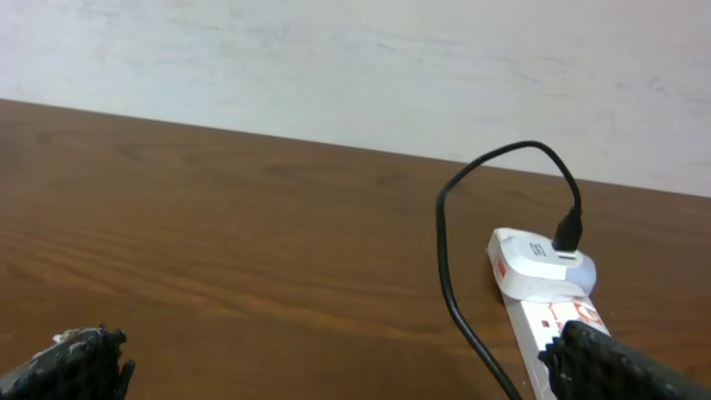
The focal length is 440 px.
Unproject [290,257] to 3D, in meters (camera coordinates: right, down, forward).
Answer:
(-0.059, 0.052, 0.389)

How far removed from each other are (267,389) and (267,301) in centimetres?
8.0

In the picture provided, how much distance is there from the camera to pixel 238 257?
1.247 feet

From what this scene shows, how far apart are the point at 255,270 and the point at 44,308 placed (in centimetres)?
15.9

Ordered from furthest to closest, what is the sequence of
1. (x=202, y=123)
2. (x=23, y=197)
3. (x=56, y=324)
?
(x=202, y=123), (x=23, y=197), (x=56, y=324)

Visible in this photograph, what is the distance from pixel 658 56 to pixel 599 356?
60.2cm

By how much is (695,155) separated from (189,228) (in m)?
0.65

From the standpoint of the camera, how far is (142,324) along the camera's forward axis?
30.1 centimetres

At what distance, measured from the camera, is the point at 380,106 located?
1.966ft

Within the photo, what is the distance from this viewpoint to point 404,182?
0.54m

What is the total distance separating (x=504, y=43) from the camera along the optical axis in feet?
1.81

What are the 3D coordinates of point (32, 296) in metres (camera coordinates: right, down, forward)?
(-0.245, 0.073, 0.310)

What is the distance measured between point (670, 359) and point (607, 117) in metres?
0.35

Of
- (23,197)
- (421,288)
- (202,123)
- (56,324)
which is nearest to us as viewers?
(56,324)

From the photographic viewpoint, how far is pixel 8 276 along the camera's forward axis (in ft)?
1.06

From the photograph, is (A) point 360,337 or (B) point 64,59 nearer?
(A) point 360,337

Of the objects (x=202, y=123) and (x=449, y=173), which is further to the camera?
(x=202, y=123)

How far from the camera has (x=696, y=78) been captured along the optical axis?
557mm

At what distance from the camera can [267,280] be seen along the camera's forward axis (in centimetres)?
35.9

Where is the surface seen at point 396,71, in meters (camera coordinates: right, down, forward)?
(0.052, -0.168, 0.576)

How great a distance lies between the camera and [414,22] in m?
0.55

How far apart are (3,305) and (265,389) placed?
0.21 m

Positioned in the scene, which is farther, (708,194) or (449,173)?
(708,194)
